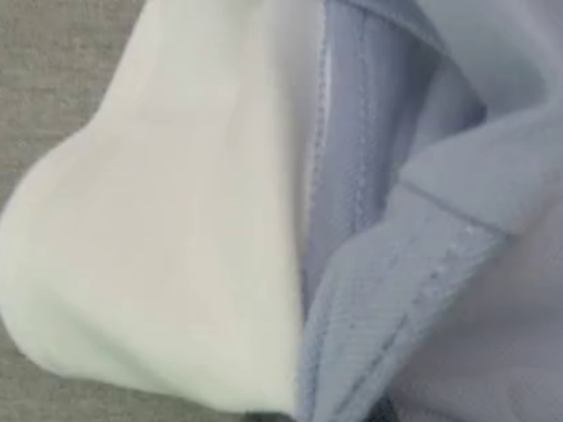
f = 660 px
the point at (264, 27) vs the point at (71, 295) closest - The point at (71, 295)
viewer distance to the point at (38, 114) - 0.165 meters
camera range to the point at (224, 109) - 0.151 meters
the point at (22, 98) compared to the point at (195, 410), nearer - The point at (195, 410)
